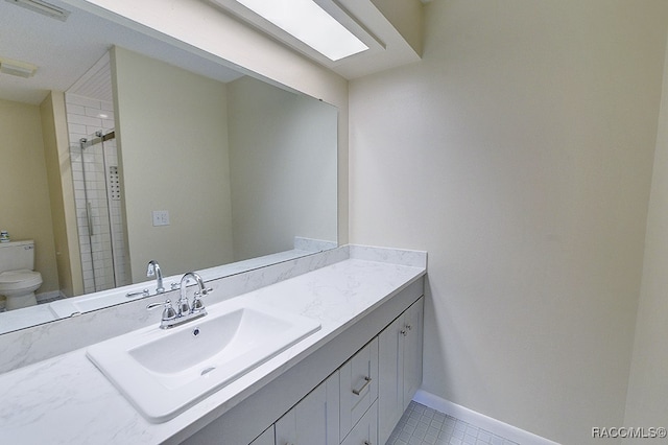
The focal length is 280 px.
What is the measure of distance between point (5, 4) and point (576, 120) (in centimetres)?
205

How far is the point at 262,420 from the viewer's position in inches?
29.9

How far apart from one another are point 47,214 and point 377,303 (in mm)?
1192

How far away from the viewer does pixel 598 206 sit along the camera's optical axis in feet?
4.14

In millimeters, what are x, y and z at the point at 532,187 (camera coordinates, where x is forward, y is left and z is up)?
(1392, -977, 172)

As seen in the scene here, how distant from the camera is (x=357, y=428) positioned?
3.75ft

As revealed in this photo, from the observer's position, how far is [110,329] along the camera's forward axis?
0.94m

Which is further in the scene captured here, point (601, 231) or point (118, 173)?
point (601, 231)

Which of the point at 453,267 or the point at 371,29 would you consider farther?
the point at 453,267

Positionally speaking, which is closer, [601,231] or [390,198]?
[601,231]

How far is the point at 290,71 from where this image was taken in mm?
1517

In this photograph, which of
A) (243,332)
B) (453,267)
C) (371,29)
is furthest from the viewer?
(453,267)

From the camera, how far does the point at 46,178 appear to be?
869 mm

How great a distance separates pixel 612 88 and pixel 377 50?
107 cm

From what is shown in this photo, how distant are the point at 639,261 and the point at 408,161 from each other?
1.13 m

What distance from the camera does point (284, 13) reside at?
4.03 feet

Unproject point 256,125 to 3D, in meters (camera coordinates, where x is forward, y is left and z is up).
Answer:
(1.54, 0.42, 0.53)

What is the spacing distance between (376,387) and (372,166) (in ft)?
4.17

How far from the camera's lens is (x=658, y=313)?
106cm

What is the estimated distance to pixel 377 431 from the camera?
130cm

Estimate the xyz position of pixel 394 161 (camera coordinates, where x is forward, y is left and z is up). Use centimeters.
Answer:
(179, -38, 39)

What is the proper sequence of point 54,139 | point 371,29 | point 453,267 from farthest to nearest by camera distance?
point 453,267 > point 371,29 > point 54,139

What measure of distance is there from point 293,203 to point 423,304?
40.3 inches
